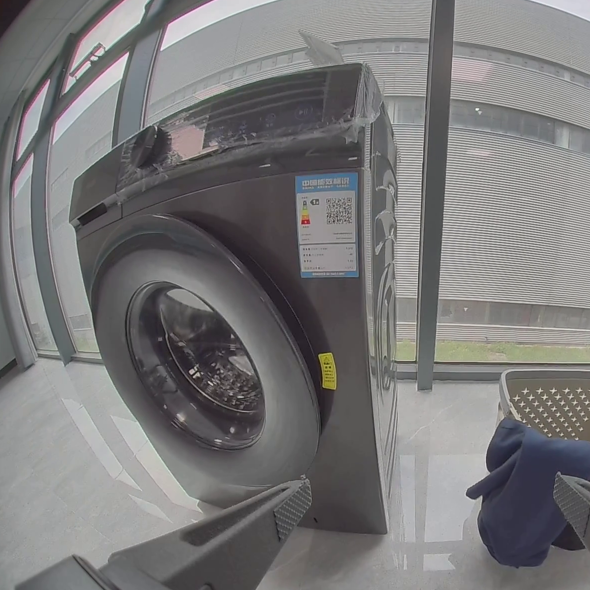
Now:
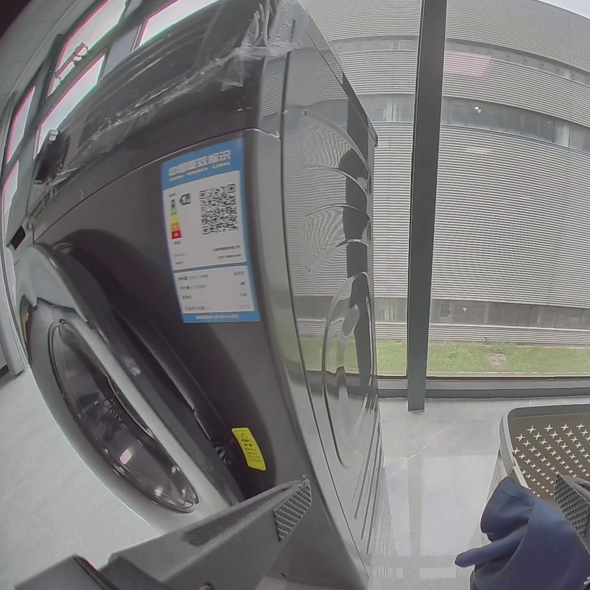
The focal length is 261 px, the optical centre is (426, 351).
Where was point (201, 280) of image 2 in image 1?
[321, 251]
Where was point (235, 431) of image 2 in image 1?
[321, 356]
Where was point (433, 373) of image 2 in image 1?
[440, 359]
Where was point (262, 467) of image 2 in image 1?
[334, 386]
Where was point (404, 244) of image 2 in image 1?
[413, 245]
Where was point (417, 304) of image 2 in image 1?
[426, 298]
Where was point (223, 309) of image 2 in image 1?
[334, 269]
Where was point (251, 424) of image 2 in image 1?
[335, 351]
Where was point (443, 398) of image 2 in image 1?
[449, 380]
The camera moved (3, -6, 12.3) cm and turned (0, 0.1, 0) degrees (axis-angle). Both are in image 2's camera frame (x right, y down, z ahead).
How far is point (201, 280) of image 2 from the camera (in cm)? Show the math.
In image 1: (321, 251)
Lens distortion: too large to triangulate
Depth by eye ≈ 13.0 cm
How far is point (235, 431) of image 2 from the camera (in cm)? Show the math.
In image 1: (321, 356)
Lens distortion: too large to triangulate
Depth by eye ≈ 18.8 cm
